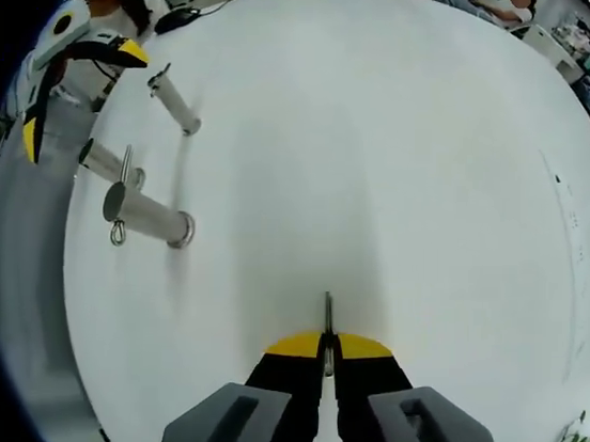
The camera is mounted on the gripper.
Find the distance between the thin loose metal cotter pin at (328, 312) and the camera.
About 0.119m from the camera.
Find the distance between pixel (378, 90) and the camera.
About 0.159m from the camera.
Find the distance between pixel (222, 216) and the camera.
About 0.142m from the camera.
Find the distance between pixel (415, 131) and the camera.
About 0.144m from the camera.
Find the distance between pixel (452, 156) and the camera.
About 0.136m from the camera.
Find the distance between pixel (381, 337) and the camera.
About 0.111m from the camera.
